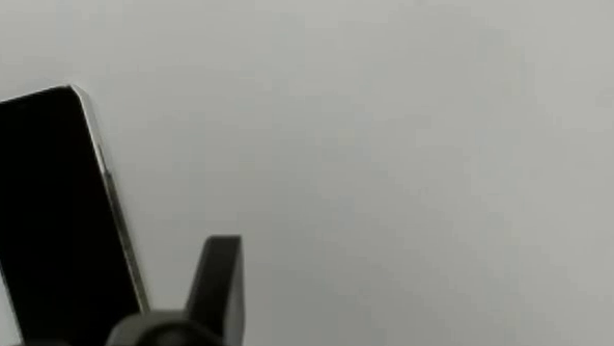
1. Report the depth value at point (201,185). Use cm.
43
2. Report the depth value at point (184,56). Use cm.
42
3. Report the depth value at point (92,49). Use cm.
43
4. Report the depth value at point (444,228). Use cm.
42
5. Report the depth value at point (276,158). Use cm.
43
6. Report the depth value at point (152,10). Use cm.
42
